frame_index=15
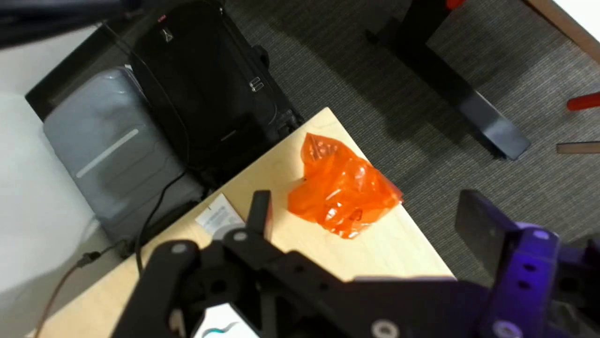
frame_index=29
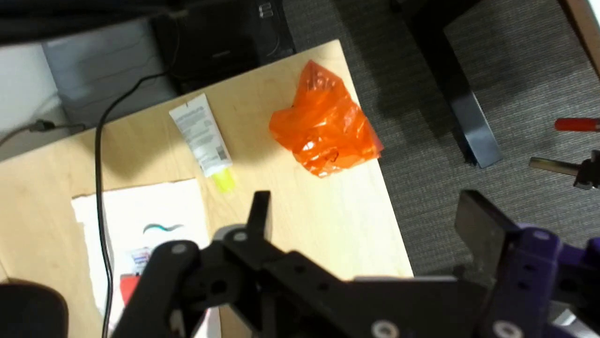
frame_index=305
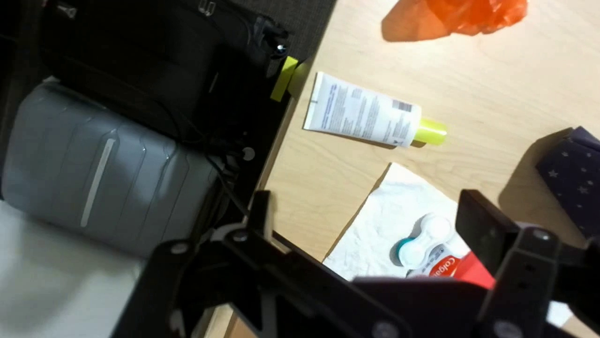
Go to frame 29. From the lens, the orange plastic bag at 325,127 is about 16 inches away.
